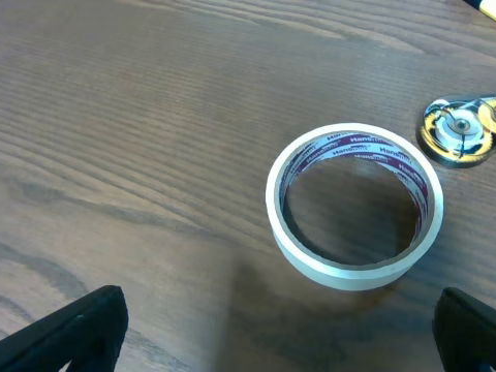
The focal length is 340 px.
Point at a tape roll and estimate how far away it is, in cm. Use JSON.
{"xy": [353, 140], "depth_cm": 19.7}
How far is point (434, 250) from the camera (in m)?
0.180
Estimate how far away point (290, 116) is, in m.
0.232
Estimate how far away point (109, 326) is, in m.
0.087
